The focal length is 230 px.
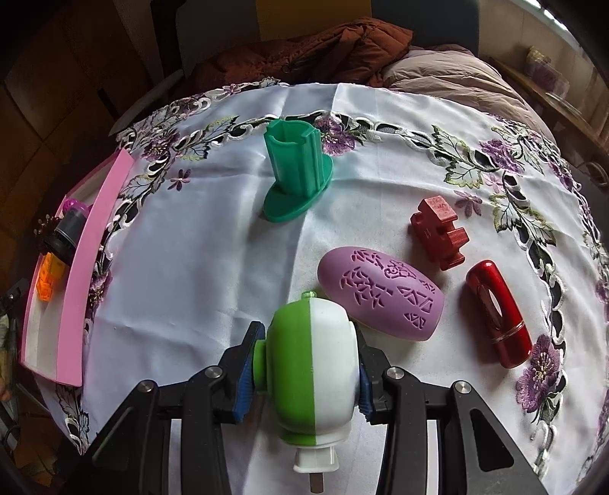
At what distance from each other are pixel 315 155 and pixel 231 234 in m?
0.082

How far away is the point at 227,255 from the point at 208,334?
57mm

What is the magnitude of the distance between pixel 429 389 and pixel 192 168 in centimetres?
25.4

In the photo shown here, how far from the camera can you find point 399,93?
24.1 cm

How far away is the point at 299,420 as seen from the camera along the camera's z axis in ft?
0.234

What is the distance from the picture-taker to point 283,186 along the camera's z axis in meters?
0.166

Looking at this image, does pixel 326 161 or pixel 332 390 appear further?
pixel 326 161

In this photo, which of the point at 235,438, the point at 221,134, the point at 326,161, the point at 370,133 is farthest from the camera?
the point at 221,134

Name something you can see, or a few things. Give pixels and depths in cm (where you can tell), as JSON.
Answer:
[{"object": "pink box", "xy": [72, 274]}, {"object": "flowered white tablecloth", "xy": [198, 248], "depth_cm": 16.4}, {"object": "green holder", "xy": [297, 171], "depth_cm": 14.4}, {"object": "red block", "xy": [438, 232], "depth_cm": 12.6}, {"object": "red case", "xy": [499, 312], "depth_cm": 10.2}]

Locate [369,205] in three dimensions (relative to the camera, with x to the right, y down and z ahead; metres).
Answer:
(0.049, -0.045, 0.164)

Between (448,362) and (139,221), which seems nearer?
(448,362)

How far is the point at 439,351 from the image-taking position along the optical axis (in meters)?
0.117

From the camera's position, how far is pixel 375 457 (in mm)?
94

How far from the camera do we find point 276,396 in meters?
0.079

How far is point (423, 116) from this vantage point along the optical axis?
210 millimetres

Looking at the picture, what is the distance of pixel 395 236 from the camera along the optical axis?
152 mm

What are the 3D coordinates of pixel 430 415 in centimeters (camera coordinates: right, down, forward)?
(4.7, 5.5, 6.3)

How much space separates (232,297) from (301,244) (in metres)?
0.058
